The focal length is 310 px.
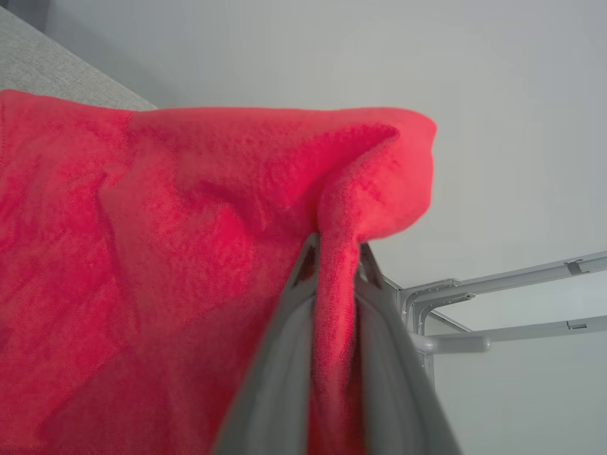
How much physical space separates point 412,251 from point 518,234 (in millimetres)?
250

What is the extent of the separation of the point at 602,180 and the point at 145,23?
71.7cm

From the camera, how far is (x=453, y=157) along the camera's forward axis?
49.9 centimetres

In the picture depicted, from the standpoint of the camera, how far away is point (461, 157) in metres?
0.495

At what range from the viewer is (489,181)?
1.730ft

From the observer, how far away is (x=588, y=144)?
16.75 inches

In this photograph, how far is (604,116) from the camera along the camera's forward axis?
38.4 cm

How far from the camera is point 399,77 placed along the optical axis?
0.405 m

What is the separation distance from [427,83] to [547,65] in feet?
0.492

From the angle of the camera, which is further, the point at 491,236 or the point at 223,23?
the point at 491,236

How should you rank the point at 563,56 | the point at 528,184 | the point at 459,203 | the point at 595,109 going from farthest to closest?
the point at 459,203, the point at 528,184, the point at 595,109, the point at 563,56

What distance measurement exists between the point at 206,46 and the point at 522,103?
0.442 m

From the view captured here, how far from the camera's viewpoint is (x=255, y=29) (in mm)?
390

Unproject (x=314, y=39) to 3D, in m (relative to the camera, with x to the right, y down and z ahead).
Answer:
(0.014, -0.238, 0.385)

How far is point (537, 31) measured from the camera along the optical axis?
323 millimetres

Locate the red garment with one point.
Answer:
(157, 252)

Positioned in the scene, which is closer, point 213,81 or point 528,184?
point 213,81

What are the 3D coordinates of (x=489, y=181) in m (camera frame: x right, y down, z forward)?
(0.338, -0.085, 0.527)
